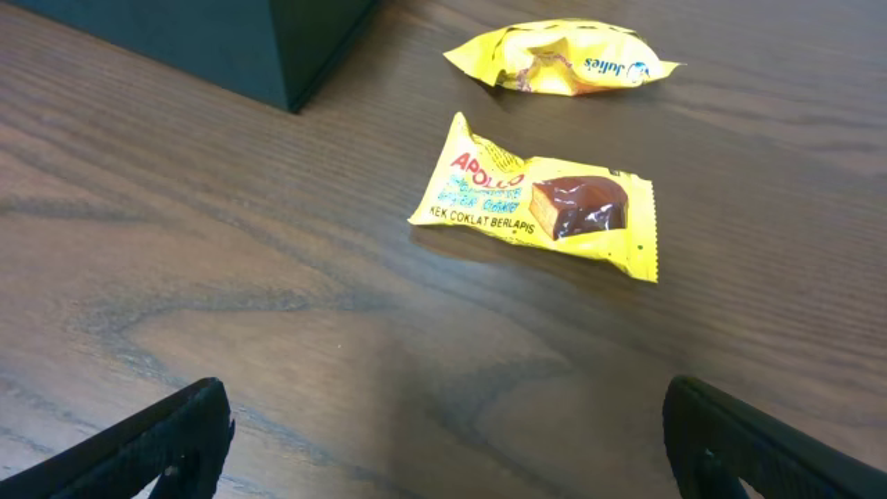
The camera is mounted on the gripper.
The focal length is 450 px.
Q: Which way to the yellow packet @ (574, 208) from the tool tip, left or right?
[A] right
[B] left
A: A
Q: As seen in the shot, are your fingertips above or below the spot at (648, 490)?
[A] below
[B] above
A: B
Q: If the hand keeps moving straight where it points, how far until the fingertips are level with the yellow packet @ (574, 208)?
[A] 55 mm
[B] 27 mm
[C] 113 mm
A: C
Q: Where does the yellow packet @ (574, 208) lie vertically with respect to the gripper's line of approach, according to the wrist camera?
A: 5 mm up
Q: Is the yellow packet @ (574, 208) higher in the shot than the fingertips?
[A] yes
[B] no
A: A
